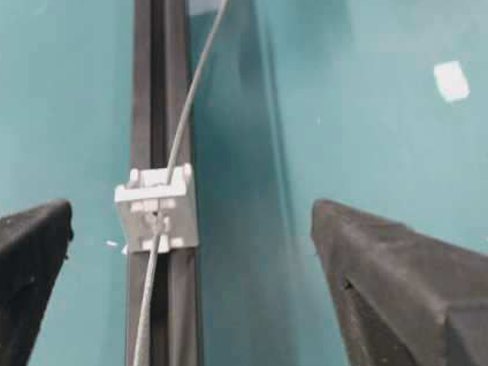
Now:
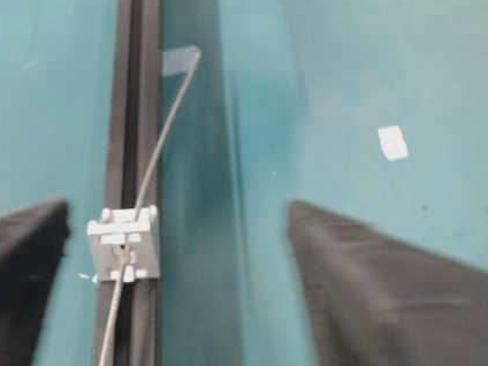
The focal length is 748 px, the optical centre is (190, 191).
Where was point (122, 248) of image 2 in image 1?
[155, 214]
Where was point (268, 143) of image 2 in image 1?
[311, 87]
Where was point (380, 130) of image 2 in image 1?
[437, 68]
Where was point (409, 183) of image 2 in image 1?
[472, 127]
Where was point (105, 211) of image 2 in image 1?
[133, 172]
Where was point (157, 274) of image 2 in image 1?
[194, 242]
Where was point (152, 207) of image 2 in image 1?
[186, 166]
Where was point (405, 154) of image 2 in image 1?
[466, 94]
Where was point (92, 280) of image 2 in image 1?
[122, 251]
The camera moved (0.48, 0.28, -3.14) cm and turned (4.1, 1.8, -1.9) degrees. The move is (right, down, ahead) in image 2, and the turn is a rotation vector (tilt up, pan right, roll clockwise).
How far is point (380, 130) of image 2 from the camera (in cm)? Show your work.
In image 1: (437, 68)
Lens distortion: small
With the camera's turn undone = (437, 68) rotated by (-4.1, -1.8, 1.9) degrees = (412, 131)
Parallax in x = 412 - 380 = 32 px
Pixels from centre = 412 - 190 = 222 px
Depth = (focal length × move right - pixels from centre × move ahead) / parallax = (748 × 0.48 - 222 × (-3.14)) / 32 = (359.04 - (-697.08)) / 32 = 1056.12 / 32 = 33.0 cm
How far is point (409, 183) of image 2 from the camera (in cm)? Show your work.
In image 1: (472, 127)
Lens distortion: small
With the camera's turn undone = (472, 127) rotated by (-4.1, -1.8, 1.9) degrees = (446, 190)
Parallax in x = 446 - 409 = 37 px
Pixels from centre = 446 - 190 = 256 px
Depth = (focal length × move right - pixels from centre × move ahead) / parallax = (748 × 0.48 - 256 × (-3.14)) / 37 = (359.04 - (-803.84)) / 37 = 1162.88 / 37 = 31.4 cm
